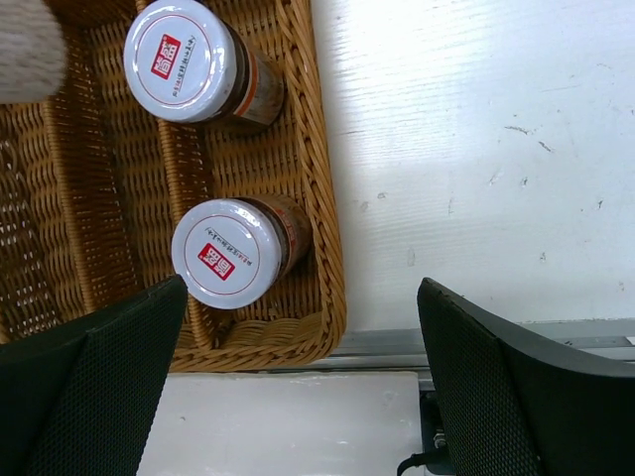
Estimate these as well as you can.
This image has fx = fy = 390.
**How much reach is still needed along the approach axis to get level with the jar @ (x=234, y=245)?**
5 centimetres along the approach axis.

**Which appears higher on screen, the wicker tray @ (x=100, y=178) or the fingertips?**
The wicker tray @ (x=100, y=178) is higher in the photo.

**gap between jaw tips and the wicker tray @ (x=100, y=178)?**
It's 24 centimetres.

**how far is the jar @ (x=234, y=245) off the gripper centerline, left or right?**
Something like 4 centimetres left.

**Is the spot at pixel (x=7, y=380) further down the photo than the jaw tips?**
Yes.

